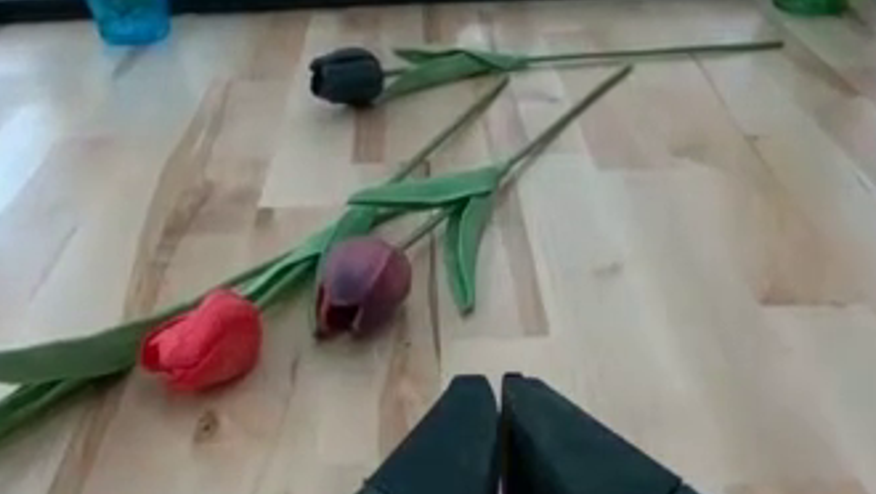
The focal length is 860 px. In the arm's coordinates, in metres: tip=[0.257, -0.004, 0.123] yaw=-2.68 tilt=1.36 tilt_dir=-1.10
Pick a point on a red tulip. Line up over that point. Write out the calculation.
Red tulip: at (205, 338)
Going straight down, the gripper lands: below the image
Error right in the image ≈ -0.093 m
Error up in the image ≈ 0.167 m
Image right, in the arm's axes = (cos(yaw), sin(yaw)) = (cos(-2.68), sin(-2.68)) = (-0.895, -0.445)
Image up, in the arm's axes = (-sin(yaw), cos(yaw)) = (0.445, -0.895)
Move = error right * image right + error up * image up = -0.093 * (-0.895, -0.445) + 0.167 * (0.445, -0.895) = (0.158, -0.108) m
New position = tip + move = (0.257, -0.004) + (0.158, -0.108) = (0.415, -0.112) m
Distance to move = sqrt(0.158^2 + (-0.108)^2) = 0.191 m
Lined up before the move (within 0.02 m)? 0.191 >= 0.02, so no
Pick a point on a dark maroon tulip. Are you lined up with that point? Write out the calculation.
Dark maroon tulip: at (362, 285)
Going straight down, the gripper lands: below the image
Error right in the image ≈ -0.038 m
Error up in the image ≈ 0.200 m
Image right, in the arm's axes = (cos(yaw), sin(yaw)) = (cos(-2.68), sin(-2.68)) = (-0.895, -0.445)
Image up, in the arm's axes = (-sin(yaw), cos(yaw)) = (0.445, -0.895)
Move = error right * image right + error up * image up = -0.038 * (-0.895, -0.445) + 0.200 * (0.445, -0.895) = (0.123, -0.162) m
New position = tip + move = (0.257, -0.004) + (0.123, -0.162) = (0.380, -0.166) m
Distance to move = sqrt(0.123^2 + (-0.162)^2) = 0.203 m
Lined up (within 0.02 m)? 0.203 >= 0.02, so no
